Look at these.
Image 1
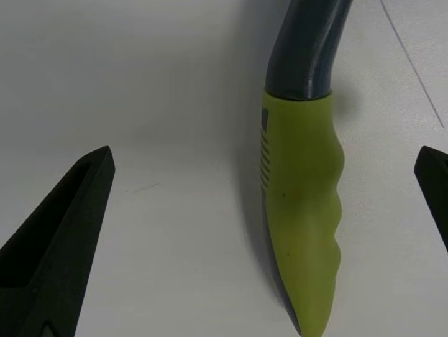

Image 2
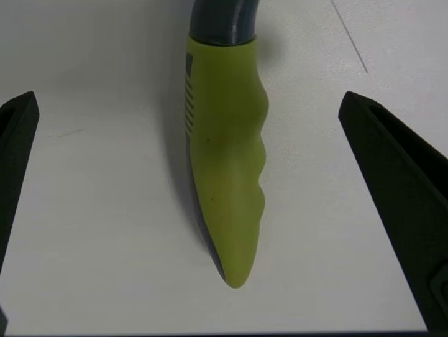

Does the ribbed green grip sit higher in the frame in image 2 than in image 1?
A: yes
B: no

A

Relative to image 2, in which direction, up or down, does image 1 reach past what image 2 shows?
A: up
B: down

A

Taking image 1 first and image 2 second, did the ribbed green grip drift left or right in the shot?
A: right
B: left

B

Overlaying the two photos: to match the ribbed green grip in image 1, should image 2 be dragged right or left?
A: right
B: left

A

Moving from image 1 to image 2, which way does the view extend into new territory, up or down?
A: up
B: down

B

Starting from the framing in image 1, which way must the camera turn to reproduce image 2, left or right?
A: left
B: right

B

